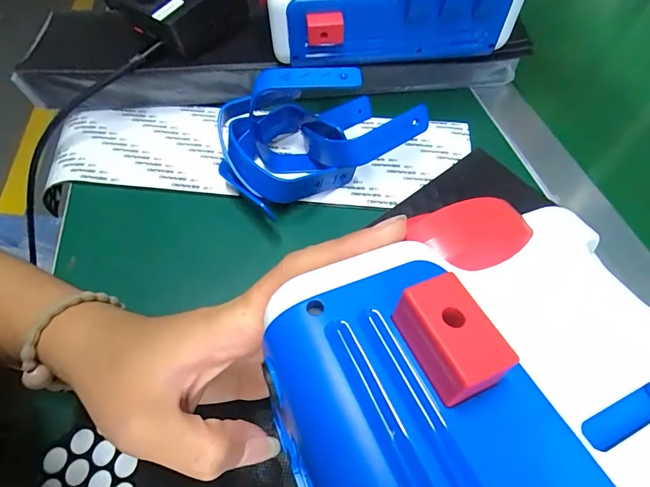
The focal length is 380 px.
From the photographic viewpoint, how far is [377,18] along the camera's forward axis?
10.50 inches

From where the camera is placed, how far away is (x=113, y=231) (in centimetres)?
32.2

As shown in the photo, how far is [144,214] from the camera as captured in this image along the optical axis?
1.022ft

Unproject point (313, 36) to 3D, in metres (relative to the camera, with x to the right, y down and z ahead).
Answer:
(-0.008, -0.144, 0.266)

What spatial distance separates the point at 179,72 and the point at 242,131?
0.08m

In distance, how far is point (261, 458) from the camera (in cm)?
14.2

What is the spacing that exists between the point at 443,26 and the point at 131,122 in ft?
0.87

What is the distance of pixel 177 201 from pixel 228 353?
0.630ft

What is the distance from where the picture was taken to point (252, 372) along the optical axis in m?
0.17

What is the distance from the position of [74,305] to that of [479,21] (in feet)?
1.03

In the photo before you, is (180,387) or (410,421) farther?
(180,387)

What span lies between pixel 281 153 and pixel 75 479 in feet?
0.80

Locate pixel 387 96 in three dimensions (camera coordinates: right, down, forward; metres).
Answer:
(0.059, -0.139, 0.362)

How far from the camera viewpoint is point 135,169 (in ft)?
0.99

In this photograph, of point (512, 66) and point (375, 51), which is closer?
point (375, 51)

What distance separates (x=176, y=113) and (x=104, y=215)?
10.8 centimetres

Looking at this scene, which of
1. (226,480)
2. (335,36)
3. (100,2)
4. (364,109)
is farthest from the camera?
(100,2)

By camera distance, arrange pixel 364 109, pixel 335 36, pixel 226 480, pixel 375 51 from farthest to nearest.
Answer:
pixel 364 109
pixel 375 51
pixel 335 36
pixel 226 480

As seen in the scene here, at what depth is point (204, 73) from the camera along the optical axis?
314 millimetres

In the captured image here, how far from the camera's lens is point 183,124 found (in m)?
0.33

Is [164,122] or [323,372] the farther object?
[164,122]

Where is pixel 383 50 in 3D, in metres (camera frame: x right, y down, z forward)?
(0.044, -0.147, 0.292)

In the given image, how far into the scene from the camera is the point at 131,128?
0.33 m
